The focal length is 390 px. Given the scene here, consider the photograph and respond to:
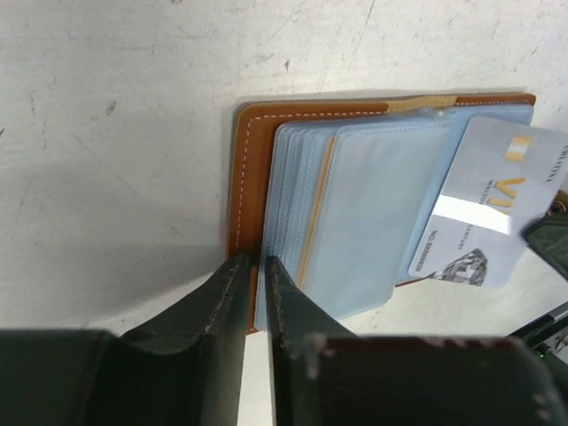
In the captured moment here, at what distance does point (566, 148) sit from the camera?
0.175 metres

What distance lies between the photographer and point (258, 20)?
4.40 inches

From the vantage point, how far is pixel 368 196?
150 mm

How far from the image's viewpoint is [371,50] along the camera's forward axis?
0.137 metres

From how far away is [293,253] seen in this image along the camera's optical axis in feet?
0.486

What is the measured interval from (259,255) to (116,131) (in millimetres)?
71

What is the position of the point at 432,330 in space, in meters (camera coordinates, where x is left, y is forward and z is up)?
(-0.109, 0.290, -0.087)

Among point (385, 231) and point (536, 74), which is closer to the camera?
point (385, 231)

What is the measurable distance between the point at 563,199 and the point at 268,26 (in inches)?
7.41

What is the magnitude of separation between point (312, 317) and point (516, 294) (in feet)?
1.081

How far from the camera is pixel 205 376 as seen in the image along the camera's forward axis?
0.225 feet

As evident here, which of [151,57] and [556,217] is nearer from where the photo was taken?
[151,57]

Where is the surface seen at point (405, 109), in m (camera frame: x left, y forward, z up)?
(-0.047, 0.155, 0.041)

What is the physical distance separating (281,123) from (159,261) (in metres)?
0.064

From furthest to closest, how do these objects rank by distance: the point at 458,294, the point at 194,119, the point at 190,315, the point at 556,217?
the point at 458,294, the point at 556,217, the point at 194,119, the point at 190,315

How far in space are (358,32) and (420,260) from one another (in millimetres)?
120

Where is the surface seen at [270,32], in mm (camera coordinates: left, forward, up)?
(4, 116, 53)

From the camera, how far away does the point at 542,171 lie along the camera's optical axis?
18.0 centimetres

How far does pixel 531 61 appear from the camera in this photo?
0.188 metres

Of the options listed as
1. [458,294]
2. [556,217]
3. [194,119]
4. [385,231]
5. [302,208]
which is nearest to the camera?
[194,119]

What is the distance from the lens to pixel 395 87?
0.152m

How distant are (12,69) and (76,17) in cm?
1.9

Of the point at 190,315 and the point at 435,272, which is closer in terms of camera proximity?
the point at 190,315
